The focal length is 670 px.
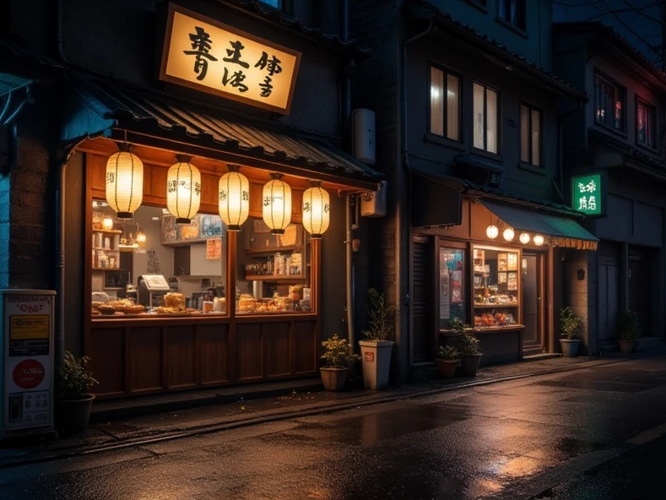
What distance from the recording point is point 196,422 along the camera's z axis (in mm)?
9456

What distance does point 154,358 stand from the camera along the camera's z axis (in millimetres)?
10599

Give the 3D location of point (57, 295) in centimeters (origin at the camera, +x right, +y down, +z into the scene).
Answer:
(-369, 61, 912)

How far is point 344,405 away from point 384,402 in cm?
91

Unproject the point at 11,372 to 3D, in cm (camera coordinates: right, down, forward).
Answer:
(-378, 145, 800)

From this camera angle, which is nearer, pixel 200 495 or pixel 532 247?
pixel 200 495

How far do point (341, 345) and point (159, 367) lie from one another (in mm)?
3451

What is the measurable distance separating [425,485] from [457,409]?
4.44 m

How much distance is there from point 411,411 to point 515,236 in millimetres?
7765

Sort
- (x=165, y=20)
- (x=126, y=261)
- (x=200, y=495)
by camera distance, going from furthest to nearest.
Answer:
(x=126, y=261) → (x=165, y=20) → (x=200, y=495)

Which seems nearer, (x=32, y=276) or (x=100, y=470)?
(x=100, y=470)

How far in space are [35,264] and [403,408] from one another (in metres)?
6.00

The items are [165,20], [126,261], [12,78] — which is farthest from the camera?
[126,261]

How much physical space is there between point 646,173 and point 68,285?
715 inches

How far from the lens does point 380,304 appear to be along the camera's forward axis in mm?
13382

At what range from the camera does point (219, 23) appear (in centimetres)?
1088

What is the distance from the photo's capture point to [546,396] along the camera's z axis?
39.6 feet

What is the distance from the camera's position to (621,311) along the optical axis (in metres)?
22.0

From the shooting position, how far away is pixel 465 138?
52.6 feet

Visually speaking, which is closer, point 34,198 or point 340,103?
point 34,198

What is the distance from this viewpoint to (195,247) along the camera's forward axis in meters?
13.0

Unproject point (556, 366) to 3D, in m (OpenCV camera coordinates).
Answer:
(5.54, 2.90, 16.56)

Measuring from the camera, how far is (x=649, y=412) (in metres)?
10.4
